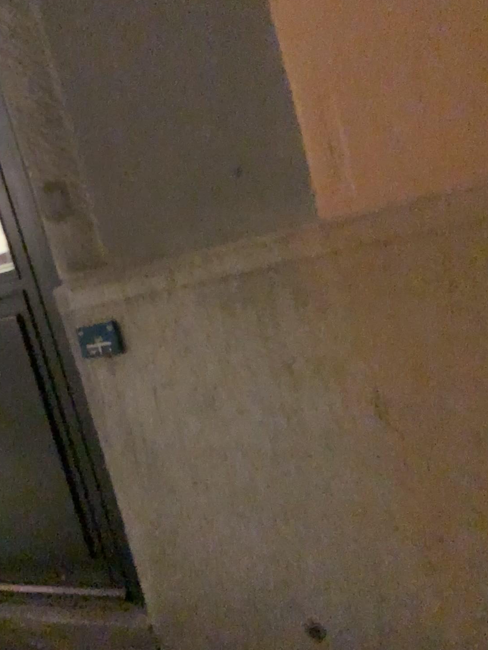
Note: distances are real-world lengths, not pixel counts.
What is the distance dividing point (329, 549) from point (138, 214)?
0.76 metres

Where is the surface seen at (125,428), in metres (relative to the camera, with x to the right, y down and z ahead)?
(-0.26, 0.23, 1.57)

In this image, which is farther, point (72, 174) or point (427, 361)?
point (72, 174)

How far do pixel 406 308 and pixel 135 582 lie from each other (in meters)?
0.98

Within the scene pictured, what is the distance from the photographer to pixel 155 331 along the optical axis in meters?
1.46

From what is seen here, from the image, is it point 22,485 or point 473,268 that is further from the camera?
point 22,485

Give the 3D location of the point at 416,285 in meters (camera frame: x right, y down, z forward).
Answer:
(0.29, -0.07, 1.20)

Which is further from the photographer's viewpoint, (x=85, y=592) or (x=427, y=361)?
(x=85, y=592)

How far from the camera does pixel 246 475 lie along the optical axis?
1.45 m

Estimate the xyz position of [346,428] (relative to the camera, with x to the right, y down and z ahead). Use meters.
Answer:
(0.19, 0.19, 1.32)

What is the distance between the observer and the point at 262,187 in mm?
1305

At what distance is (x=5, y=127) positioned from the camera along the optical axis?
5.08 feet

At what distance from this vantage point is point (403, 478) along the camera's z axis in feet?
4.26

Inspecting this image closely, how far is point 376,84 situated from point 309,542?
34.0 inches

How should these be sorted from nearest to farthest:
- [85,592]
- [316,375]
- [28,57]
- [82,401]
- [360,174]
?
[360,174] < [316,375] < [28,57] < [82,401] < [85,592]

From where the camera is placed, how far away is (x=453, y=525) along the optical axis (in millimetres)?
1282

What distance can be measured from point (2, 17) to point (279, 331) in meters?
0.88

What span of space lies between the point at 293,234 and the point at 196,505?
2.06 ft

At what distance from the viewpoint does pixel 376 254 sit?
122cm

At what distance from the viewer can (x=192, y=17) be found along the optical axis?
128 cm

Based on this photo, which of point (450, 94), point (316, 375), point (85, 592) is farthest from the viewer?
point (85, 592)

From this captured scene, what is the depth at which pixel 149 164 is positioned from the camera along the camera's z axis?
4.59 ft

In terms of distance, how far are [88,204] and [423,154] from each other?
2.27 feet
